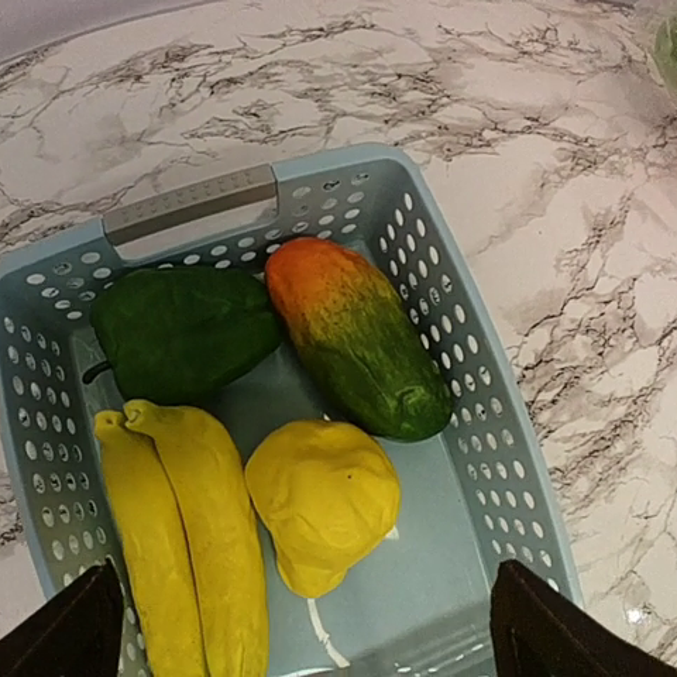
### What's the approach distance from the fingertips to the basket near (409, 612) in centimetres? A rough figure will do. Number only.
9

### I'm trying to aim at the basket near (409, 612) — tell me the sideways and up/down shift. Measure in centimetres. A rough figure will do. Number only. Count left and up as positive.
[-6, -14]

